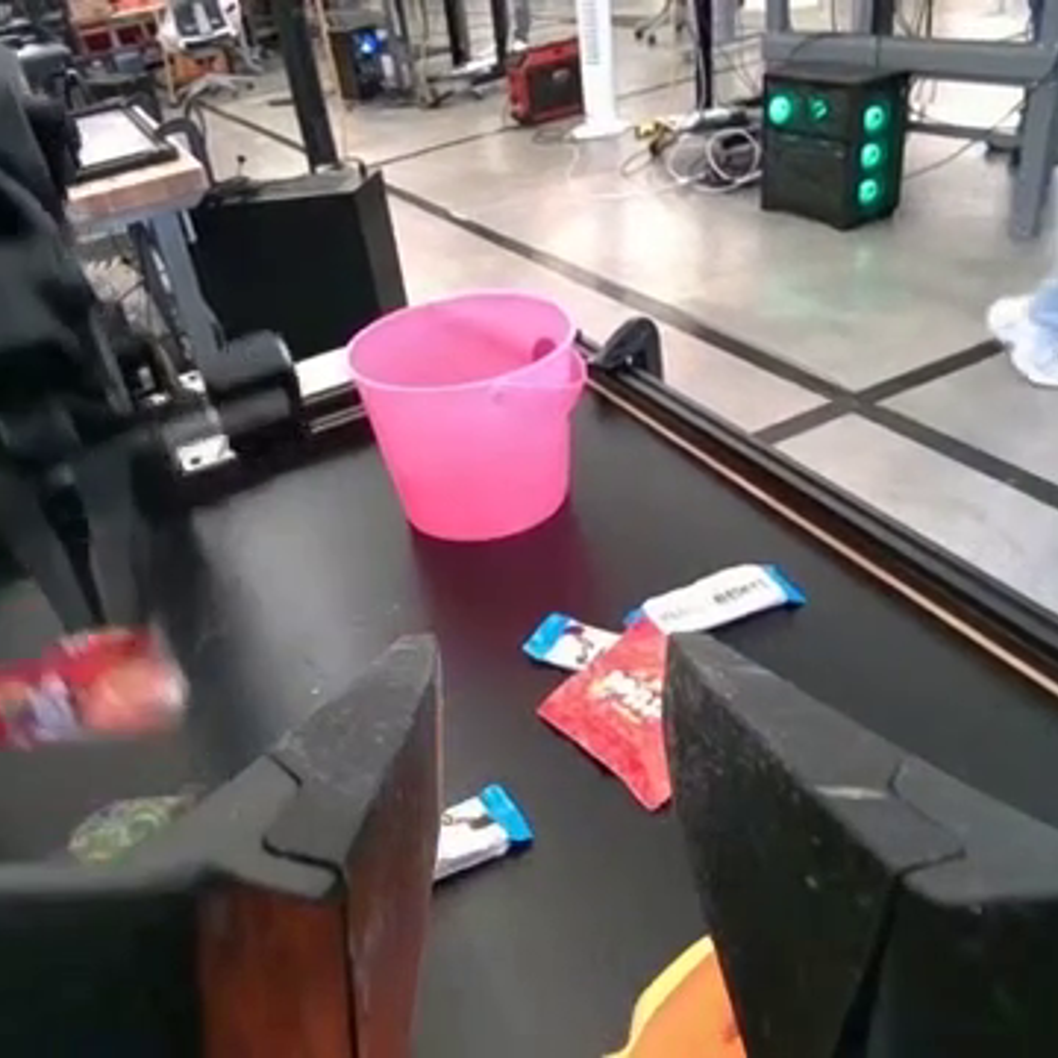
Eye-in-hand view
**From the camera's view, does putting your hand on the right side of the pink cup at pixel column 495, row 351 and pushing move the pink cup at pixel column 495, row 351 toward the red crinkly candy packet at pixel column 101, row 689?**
yes

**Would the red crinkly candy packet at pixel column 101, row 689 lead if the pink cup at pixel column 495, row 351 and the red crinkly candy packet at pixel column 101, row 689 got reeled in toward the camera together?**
yes

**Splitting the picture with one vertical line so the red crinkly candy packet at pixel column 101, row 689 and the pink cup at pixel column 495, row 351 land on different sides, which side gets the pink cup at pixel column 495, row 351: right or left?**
right

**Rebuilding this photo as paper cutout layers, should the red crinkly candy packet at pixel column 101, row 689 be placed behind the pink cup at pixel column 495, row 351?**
no

